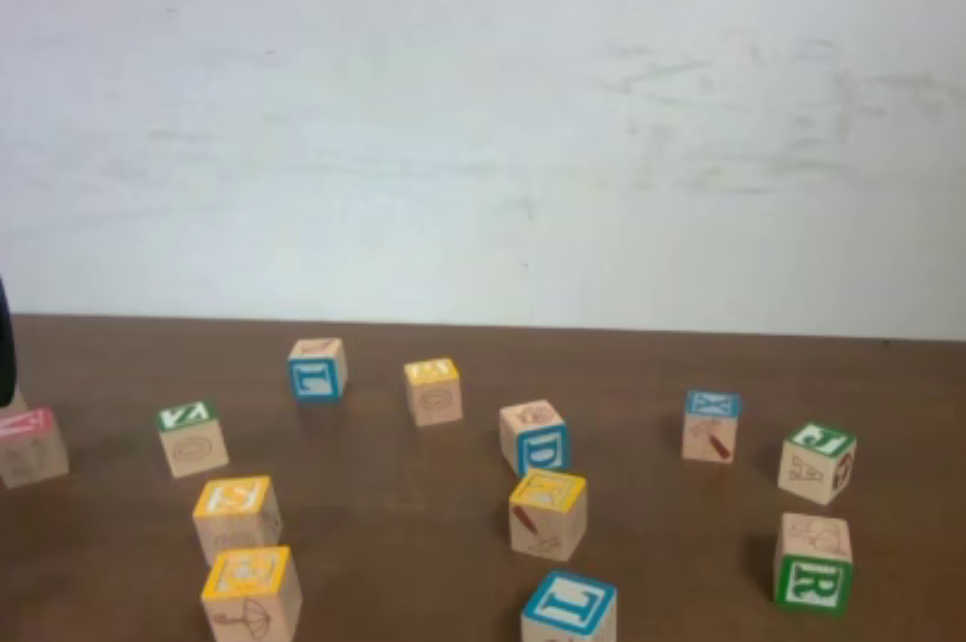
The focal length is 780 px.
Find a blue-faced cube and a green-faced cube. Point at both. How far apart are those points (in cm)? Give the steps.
Blue-faced cube: at (315, 362), depth ≈ 51.1 cm
Green-faced cube: at (812, 555), depth ≈ 33.9 cm
Offset in the image plane ≈ 29.8 cm
Depth offset = 51.1 - 33.9 = 17.2 cm
Distance = √(offset in the image plane² + depth offset²) = √(29.8² + 17.2²) = 34.4 cm
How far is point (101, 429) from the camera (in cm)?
48.7
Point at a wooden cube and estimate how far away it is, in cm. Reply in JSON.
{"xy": [569, 609], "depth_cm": 30.7}
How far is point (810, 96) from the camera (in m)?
0.557
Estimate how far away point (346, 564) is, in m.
0.377
